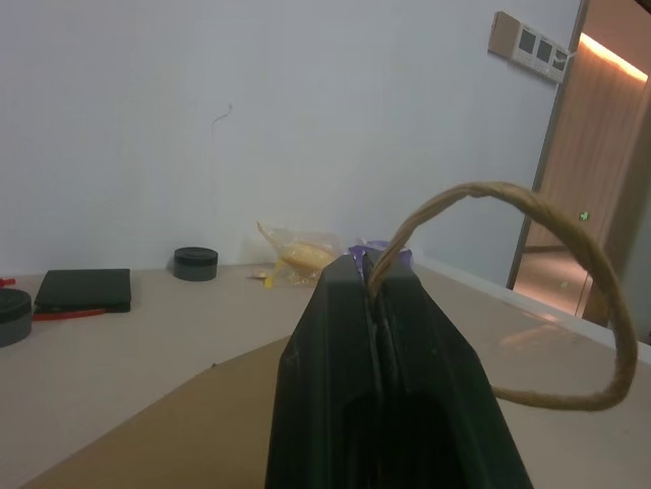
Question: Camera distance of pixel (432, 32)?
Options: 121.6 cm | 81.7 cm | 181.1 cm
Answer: 81.7 cm

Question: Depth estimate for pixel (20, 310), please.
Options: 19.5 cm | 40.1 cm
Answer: 40.1 cm

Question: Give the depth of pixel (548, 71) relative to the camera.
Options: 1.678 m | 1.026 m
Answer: 1.026 m

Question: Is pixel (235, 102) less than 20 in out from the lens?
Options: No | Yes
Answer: No

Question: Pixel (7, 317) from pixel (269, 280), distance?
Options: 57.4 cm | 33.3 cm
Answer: 33.3 cm

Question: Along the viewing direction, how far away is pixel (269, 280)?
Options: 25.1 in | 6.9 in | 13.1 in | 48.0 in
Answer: 25.1 in

